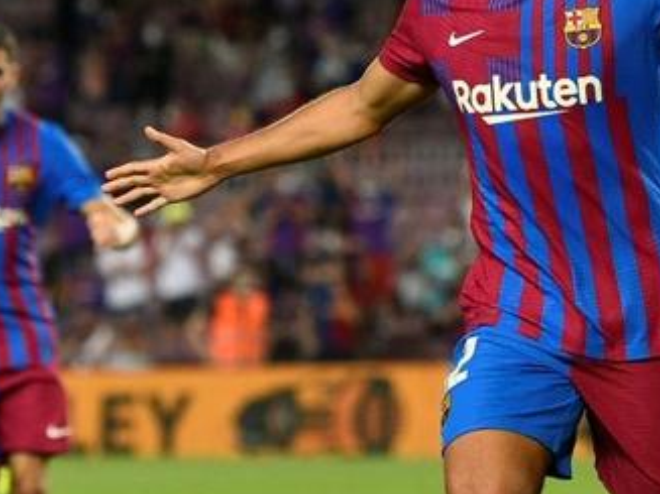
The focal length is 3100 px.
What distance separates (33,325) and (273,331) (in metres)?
16.7

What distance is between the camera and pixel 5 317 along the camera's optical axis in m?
12.4

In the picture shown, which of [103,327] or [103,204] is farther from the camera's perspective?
[103,327]

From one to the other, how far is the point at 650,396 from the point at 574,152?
2.24 ft

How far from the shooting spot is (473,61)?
8.14 meters

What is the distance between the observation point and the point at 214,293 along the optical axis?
29590 millimetres

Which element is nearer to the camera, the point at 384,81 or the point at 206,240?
the point at 384,81

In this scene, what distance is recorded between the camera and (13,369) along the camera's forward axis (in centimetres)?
1233

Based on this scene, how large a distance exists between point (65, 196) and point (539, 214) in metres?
4.57

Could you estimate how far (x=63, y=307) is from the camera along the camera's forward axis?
30.2m

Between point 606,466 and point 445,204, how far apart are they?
22.4m

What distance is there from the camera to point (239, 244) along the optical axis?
30.0m

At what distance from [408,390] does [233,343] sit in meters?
2.38

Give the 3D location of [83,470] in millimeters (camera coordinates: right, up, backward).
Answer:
(-2012, -1833, -25499)

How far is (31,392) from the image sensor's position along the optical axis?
12.3 meters

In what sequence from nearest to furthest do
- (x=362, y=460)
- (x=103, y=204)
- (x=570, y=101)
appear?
(x=570, y=101) → (x=103, y=204) → (x=362, y=460)

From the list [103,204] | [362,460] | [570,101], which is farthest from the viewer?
[362,460]

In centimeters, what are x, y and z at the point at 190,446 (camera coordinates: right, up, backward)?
(-124, -178, -2765)

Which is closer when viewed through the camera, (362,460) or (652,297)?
(652,297)

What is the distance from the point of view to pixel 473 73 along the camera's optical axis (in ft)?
26.7

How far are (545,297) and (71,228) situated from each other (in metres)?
22.7

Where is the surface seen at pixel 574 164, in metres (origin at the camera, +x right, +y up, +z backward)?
(0.64, 0.22, -8.05)

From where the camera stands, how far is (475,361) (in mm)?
8251
